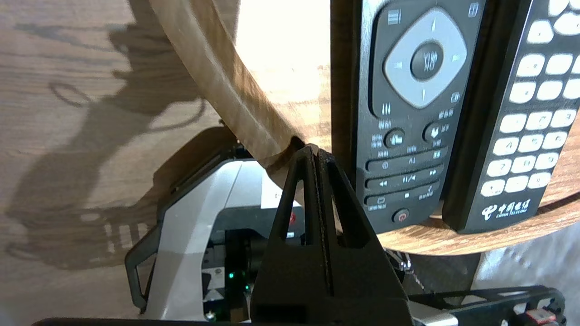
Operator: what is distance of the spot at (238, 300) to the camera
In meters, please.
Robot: Around 0.726 metres
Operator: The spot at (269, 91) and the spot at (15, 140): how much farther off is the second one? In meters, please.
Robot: Around 0.524 metres
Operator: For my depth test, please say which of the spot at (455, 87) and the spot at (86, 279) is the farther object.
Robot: The spot at (86, 279)
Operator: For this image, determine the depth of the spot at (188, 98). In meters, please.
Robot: Around 0.695 metres
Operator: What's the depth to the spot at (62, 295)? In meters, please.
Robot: Around 0.826 metres
